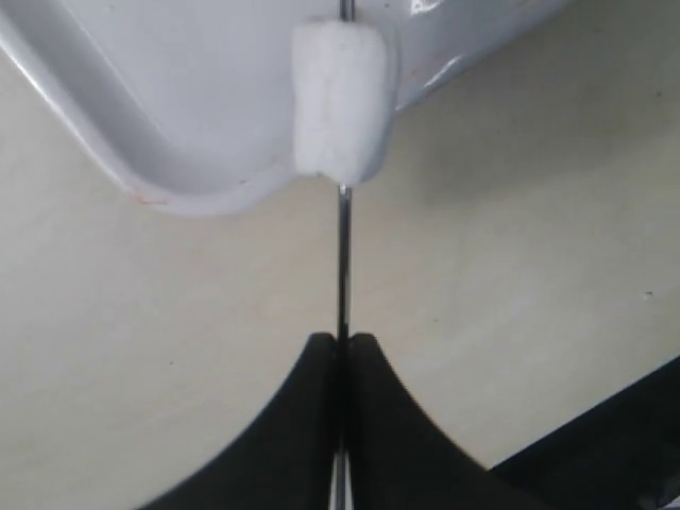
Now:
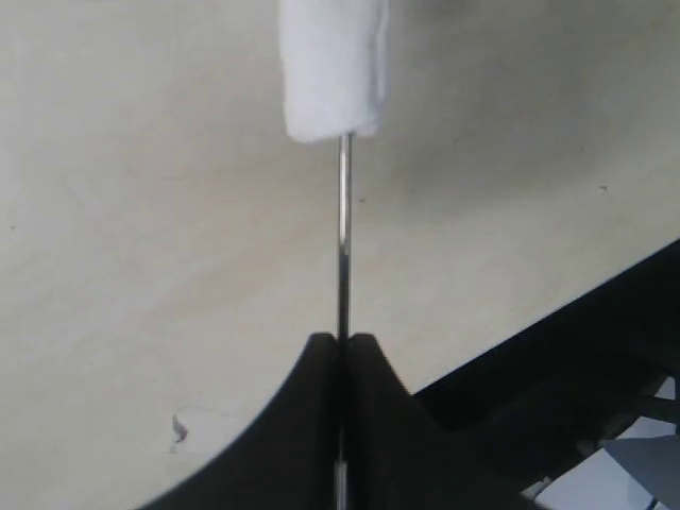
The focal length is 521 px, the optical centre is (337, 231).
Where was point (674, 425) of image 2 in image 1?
out of view
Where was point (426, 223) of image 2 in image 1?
[492, 334]
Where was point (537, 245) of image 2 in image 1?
[592, 345]
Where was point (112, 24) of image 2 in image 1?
[248, 218]
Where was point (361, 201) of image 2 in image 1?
[436, 322]
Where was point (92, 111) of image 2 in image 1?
[231, 277]
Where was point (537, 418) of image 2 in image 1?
[599, 479]
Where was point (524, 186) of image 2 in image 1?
[578, 298]
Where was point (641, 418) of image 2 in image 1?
out of view
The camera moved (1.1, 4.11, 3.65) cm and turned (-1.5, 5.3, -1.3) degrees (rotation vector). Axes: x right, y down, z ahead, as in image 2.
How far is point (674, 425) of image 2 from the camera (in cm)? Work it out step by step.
Same point in image 1: out of view, so can't triangulate
Depth ≈ 33.7 cm
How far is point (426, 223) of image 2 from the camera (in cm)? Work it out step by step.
Same point in image 1: (492, 334)
Lens distortion: small
Without the rotation = (492, 334) rotated by (1.5, -5.3, 1.3) degrees = (438, 321)
Shift in y = 321 - 223 = 98 px
Pixels from centre = 321 - 231 = 90 px
Depth = (focal length * move down - pixels from centre * move ahead) / shift = (521 * 4.11 - 90 * 3.65) / 98 = (2141.31 - 328.5) / 98 = 1812.81 / 98 = 18.5 cm
